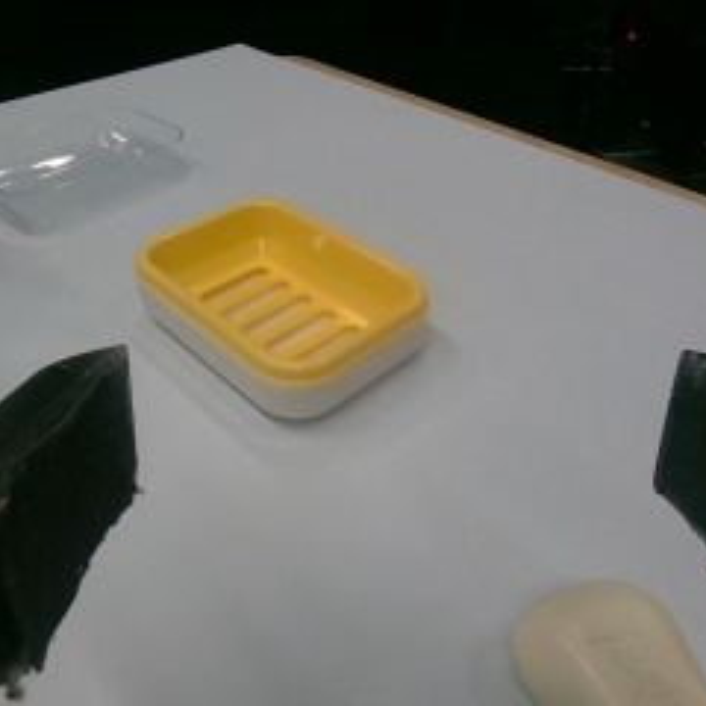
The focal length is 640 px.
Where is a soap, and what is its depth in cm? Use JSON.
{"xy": [598, 645], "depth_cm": 17.6}
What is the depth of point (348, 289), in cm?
32.6
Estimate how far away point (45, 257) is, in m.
0.376
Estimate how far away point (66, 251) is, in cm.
38.2
